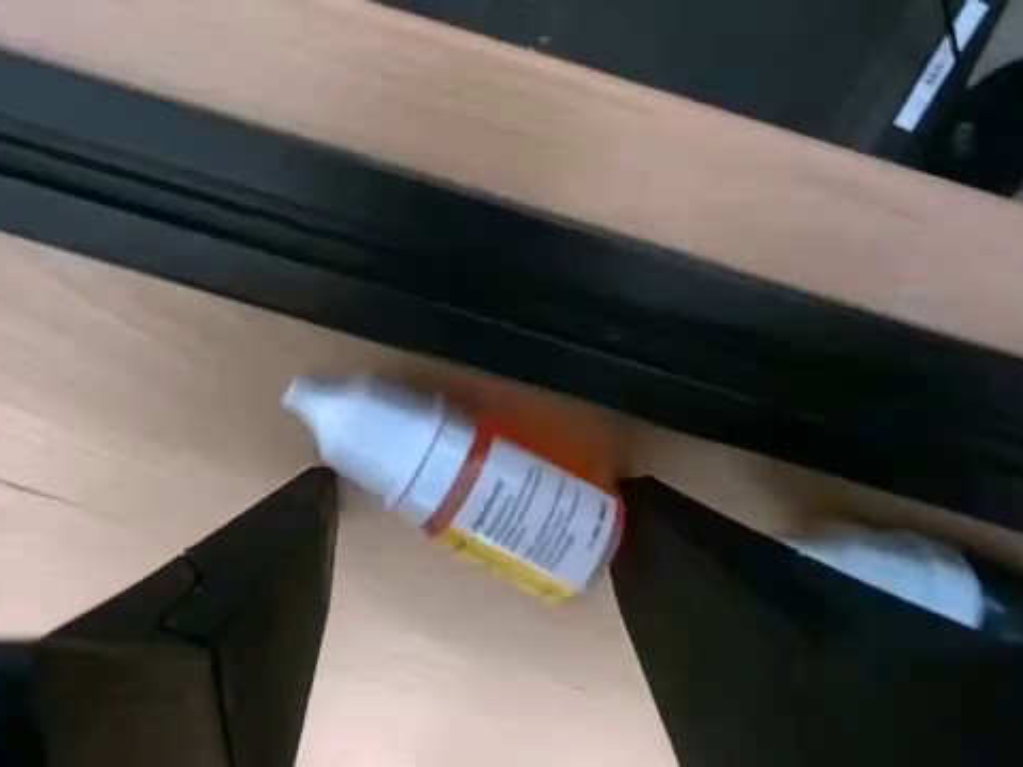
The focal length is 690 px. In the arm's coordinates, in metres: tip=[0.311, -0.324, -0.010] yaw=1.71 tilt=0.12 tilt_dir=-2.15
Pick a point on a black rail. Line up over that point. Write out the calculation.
Black rail: at (371, 235)
Going straight down, the gripper lands at: (477, 497)
Offset right in the image ≈ -0.014 m
Offset up in the image ≈ 0.041 m
Image right, in the arm's axes = (cos(yaw), sin(yaw)) = (cos(1.71), sin(1.71)) = (-0.139, 0.990)
Image up, in the arm's axes = (-sin(yaw), cos(yaw)) = (-0.990, -0.139)
Move = offset right × image right + offset up × image up = -0.014 × (-0.139, 0.990) + 0.041 × (-0.990, -0.139) = (-0.039, -0.020) m
New position = tip + move = (0.311, -0.324) + (-0.039, -0.020) = (0.272, -0.344) m
Distance to move = √((-0.039)² + (-0.020)²) = 0.044 m
Already lined up (within 0.02 m)? 0.044 ≥ 0.02, so no
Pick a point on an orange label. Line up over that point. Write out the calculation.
Orange label: at (467, 495)
Going straight down, the gripper lands at: (477, 497)
Offset right in the image ≈ -0.002 m
Offset up in the image ≈ 0.008 m
Image right, in the arm's axes = (cos(yaw), sin(yaw)) = (cos(1.71), sin(1.71)) = (-0.139, 0.990)
Image up, in the arm's axes = (-sin(yaw), cos(yaw)) = (-0.990, -0.139)
Move = offset right × image right + offset up × image up = -0.002 × (-0.139, 0.990) + 0.008 × (-0.990, -0.139) = (-0.008, -0.003) m
New position = tip + move = (0.311, -0.324) + (-0.008, -0.003) = (0.303, -0.327) m
Distance to move = √((-0.008)² + (-0.003)²) = 0.009 m
Already lined up (within 0.02 m)? 0.009 < 0.02, so yes
